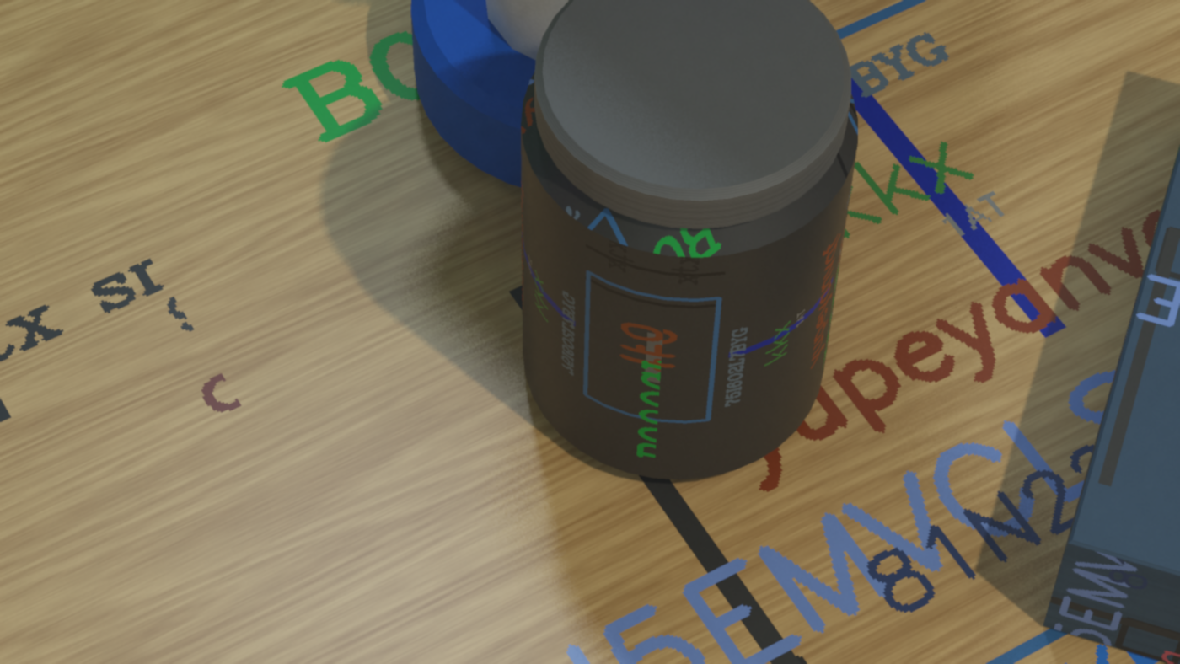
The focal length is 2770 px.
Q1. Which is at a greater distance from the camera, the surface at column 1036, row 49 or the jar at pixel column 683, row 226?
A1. the surface at column 1036, row 49

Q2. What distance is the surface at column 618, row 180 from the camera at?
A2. 0.660 m

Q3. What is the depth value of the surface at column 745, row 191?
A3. 0.659 m

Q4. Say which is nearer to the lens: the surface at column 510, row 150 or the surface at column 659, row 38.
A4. the surface at column 659, row 38

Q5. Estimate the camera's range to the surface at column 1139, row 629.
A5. 0.720 m

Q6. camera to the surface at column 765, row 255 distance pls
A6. 0.677 m

